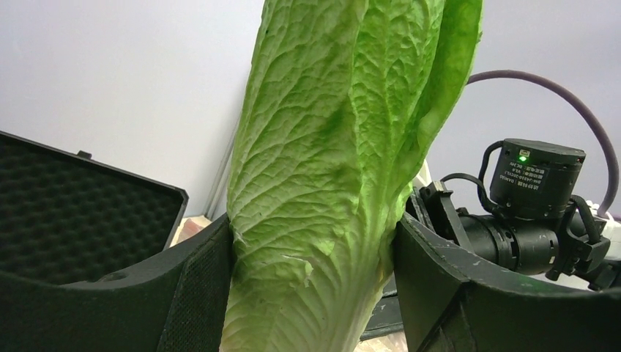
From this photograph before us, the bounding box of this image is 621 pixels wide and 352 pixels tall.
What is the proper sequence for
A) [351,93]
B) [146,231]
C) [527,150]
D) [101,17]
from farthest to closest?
[101,17]
[146,231]
[527,150]
[351,93]

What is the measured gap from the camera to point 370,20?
0.274 ft

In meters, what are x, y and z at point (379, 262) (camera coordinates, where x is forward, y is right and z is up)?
(0.116, 0.023, -0.032)

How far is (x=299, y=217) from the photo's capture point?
102 mm

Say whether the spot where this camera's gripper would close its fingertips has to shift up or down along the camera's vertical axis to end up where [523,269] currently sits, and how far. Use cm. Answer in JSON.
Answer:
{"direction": "down", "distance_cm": 5.8}

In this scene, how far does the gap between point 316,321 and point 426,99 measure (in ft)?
0.276

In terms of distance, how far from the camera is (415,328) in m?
0.109

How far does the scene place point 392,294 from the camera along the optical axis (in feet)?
0.703

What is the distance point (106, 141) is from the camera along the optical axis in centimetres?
62.7

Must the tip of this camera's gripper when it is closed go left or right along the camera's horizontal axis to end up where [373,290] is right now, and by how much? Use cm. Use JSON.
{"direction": "right", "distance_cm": 2.2}

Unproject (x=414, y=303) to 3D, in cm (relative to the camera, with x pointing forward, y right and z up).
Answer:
(10.9, 3.4, -4.4)

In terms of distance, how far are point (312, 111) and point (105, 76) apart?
63.8 centimetres

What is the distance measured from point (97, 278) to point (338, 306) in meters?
0.443

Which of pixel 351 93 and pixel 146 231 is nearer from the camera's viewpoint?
pixel 351 93

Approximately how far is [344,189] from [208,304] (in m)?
0.059

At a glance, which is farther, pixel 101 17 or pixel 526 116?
pixel 526 116

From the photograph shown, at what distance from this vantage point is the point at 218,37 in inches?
29.58

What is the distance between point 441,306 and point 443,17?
8.4 centimetres

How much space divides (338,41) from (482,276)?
6.9 cm

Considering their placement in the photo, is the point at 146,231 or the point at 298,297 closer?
the point at 298,297

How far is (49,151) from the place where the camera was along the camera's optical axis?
468mm

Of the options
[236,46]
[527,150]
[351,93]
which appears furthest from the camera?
[236,46]

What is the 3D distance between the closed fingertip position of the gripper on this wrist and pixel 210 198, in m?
0.901

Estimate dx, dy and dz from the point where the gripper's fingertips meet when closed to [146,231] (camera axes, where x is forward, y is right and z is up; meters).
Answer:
(0.333, -0.259, -0.065)

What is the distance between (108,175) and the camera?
494 mm

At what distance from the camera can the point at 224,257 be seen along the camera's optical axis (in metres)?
0.120
